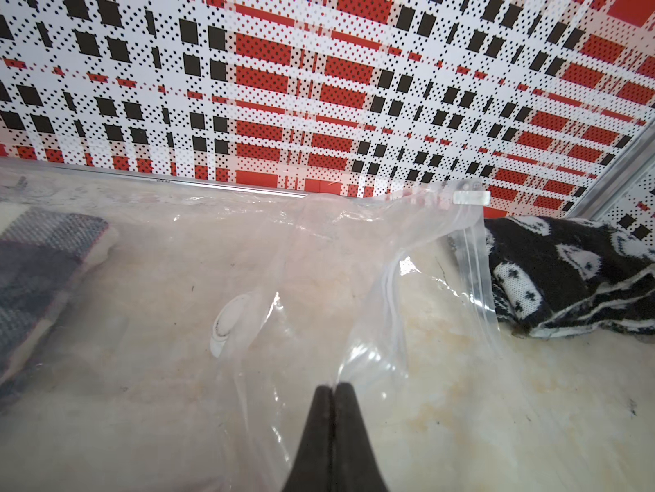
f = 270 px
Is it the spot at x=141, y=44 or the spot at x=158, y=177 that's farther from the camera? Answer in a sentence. From the camera's viewpoint, the farther of the spot at x=141, y=44 and the spot at x=158, y=177 is the spot at x=158, y=177.
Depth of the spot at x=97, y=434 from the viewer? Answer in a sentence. Relative to the camera, the spot at x=97, y=434 sits at a depth of 19.2 centimetres.
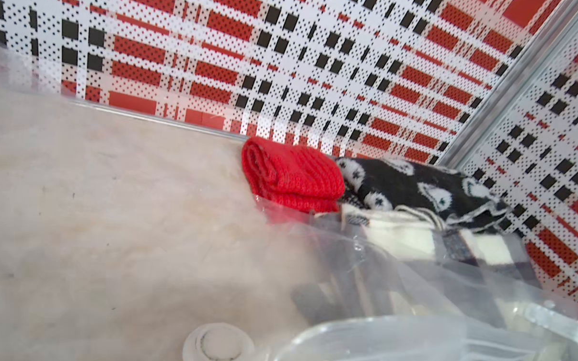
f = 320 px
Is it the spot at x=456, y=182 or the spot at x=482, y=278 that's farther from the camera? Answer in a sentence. From the camera's viewpoint, the farther of the spot at x=456, y=182 and the spot at x=482, y=278 is the spot at x=456, y=182.
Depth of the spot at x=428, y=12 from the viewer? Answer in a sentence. Relative to the camera, the spot at x=428, y=12 sits at a depth of 57.8 centimetres.
